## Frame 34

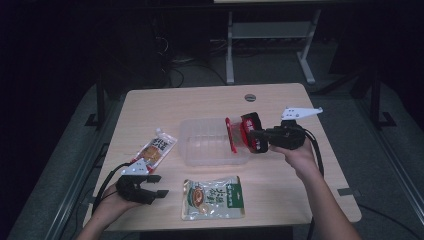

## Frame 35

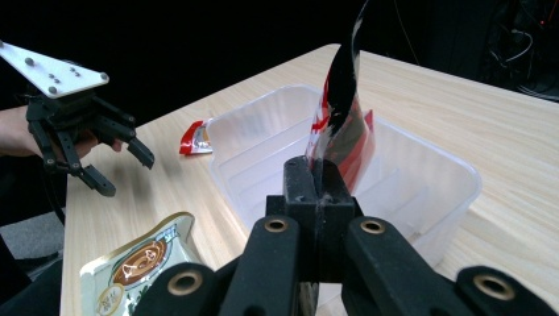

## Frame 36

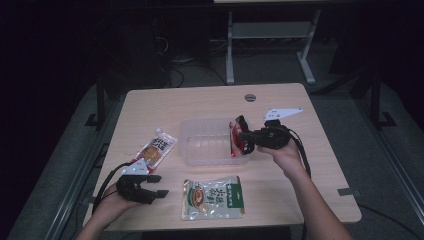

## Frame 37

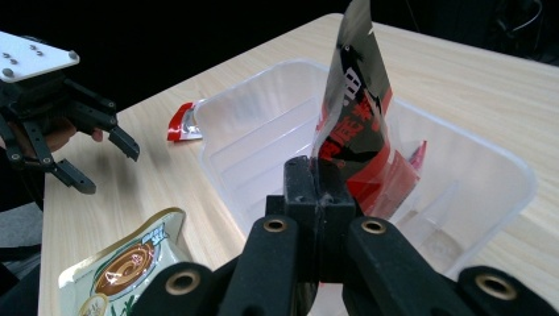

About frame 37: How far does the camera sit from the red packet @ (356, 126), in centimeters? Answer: 9.6
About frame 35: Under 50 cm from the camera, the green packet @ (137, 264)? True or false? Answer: true
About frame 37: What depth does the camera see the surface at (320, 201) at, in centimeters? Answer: 7.9
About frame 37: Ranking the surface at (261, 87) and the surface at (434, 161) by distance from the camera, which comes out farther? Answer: surface at (261, 87)
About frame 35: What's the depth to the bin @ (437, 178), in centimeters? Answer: 22.2
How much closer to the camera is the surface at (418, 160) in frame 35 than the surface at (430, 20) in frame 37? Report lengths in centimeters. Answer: 99.8
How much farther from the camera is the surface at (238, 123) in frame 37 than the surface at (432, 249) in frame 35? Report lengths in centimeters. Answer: 11.1
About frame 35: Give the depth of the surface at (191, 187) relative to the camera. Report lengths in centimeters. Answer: 37.9
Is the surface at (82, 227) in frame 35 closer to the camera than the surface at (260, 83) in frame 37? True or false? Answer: false
